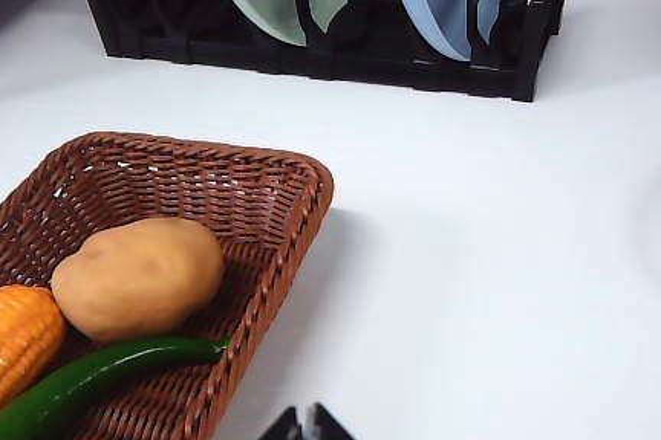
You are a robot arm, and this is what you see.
the tan potato - width (meters): 0.06
length of the tan potato (meters): 0.09
distance camera to the slim dark green cucumber (meters): 0.34
